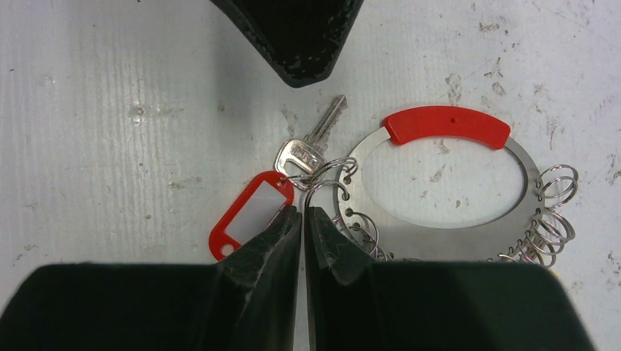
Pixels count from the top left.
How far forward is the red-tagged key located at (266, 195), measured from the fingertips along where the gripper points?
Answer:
0.3 in.
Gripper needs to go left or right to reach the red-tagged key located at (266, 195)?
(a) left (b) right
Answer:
a
